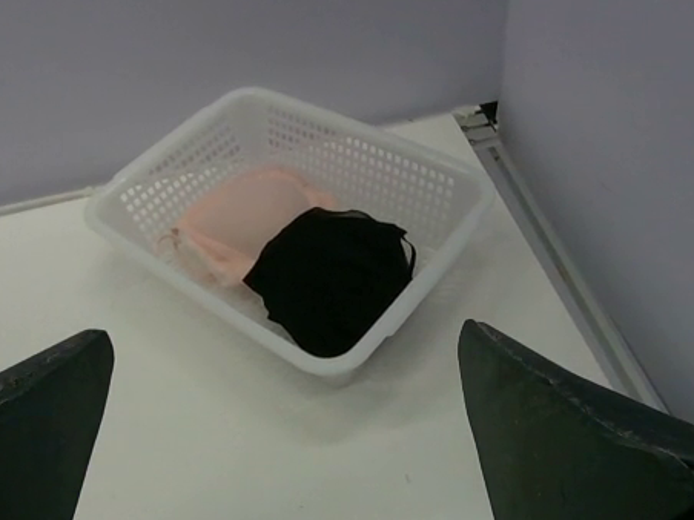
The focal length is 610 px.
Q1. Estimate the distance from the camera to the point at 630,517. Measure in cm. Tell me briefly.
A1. Roughly 7.4 cm.

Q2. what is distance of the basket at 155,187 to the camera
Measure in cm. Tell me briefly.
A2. 65.3 cm.

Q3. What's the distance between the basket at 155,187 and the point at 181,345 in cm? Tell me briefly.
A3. 18.2 cm

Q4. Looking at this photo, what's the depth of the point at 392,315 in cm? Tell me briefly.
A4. 47.6 cm.

